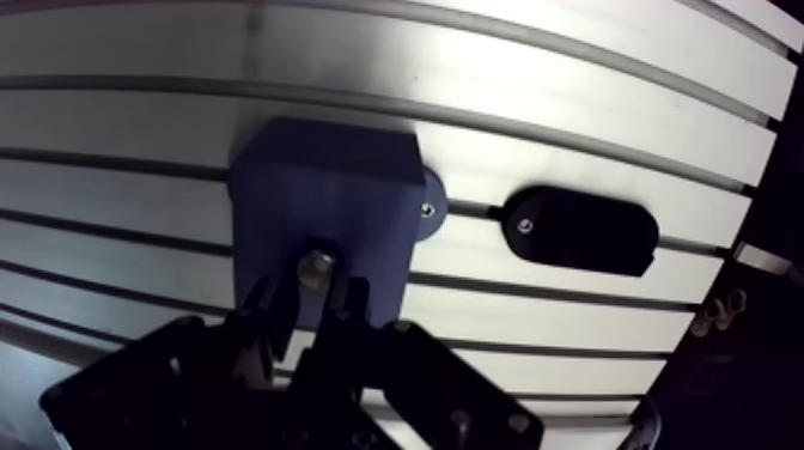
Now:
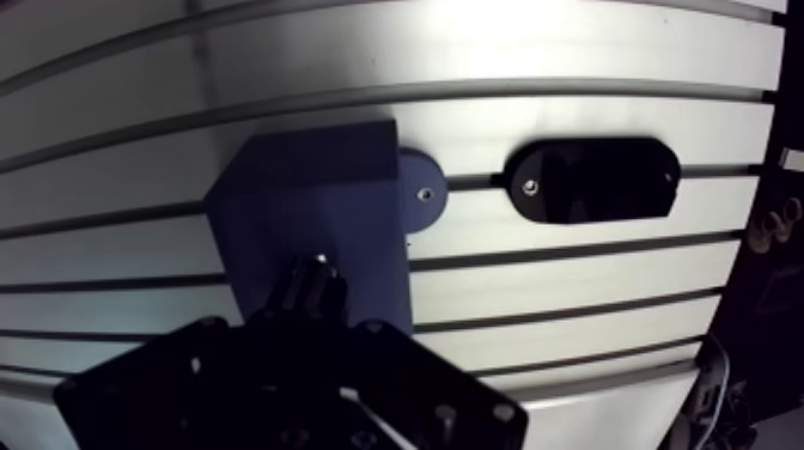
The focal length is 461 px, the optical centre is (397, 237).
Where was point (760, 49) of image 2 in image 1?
[751, 148]
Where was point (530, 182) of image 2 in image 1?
[526, 221]
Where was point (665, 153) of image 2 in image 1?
[649, 222]
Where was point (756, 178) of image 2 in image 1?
[721, 261]
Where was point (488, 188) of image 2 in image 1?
[484, 218]
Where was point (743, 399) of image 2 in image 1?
out of view
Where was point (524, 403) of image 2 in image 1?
hidden
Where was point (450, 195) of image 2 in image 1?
[448, 217]
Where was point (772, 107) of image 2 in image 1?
[750, 200]
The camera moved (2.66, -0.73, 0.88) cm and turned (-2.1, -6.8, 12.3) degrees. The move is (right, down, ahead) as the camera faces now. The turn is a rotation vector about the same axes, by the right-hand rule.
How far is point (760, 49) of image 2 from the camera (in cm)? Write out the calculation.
In image 1: (751, 148)
Lens distortion: too large to triangulate
Estimated depth ≈ 18.8 cm
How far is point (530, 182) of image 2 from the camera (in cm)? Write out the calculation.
In image 1: (526, 221)
Lens distortion: small
Without the rotation = (526, 221) rotated by (2.1, 6.8, -12.3) degrees = (579, 169)
Disparity in x = 579 - 530 = 49 px
Pixels from centre = 579 - 397 = 182 px
Depth = (focal length · move right - pixels from centre · move ahead) / disparity = (461 · 2.66 - 182 · 0.88) / 49 = (1226.26 - 160.16) / 49 = 1066.1 / 49 = 21.8 cm
